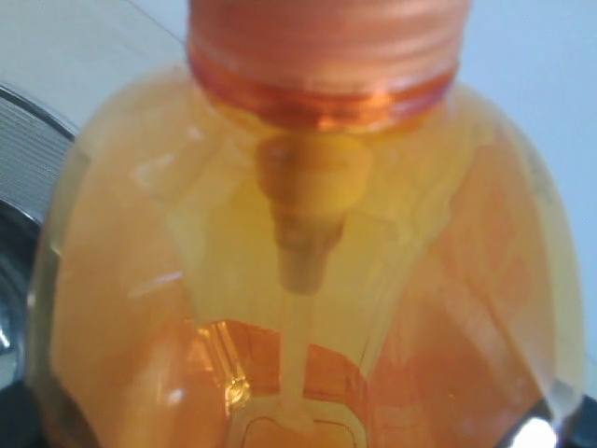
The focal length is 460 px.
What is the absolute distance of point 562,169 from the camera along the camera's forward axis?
0.360 meters

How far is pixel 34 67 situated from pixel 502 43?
33.7 cm

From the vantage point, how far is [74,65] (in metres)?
0.356

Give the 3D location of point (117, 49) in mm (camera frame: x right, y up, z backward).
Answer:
(-153, 132, -394)

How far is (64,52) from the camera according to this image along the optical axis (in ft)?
1.184

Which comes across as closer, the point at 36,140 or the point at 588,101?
the point at 36,140

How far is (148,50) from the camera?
0.415m

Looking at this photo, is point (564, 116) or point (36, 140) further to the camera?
point (564, 116)

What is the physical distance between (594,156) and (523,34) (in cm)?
10.6

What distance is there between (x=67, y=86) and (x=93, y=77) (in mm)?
25

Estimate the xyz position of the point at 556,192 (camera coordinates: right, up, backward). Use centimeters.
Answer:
(20.6, 0.9, -37.0)

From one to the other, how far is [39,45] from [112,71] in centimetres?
5.3

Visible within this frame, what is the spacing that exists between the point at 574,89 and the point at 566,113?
0.018m

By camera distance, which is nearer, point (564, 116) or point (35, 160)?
point (35, 160)

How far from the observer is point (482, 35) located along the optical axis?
0.335 meters

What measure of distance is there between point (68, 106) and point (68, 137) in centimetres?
12.6

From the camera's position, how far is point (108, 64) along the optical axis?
376 millimetres

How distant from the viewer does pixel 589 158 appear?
0.347 meters

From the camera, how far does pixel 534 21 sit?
31.7 centimetres

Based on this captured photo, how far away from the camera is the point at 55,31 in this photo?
371 millimetres

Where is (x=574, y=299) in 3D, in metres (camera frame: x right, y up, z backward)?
(0.241, -0.082, -0.404)
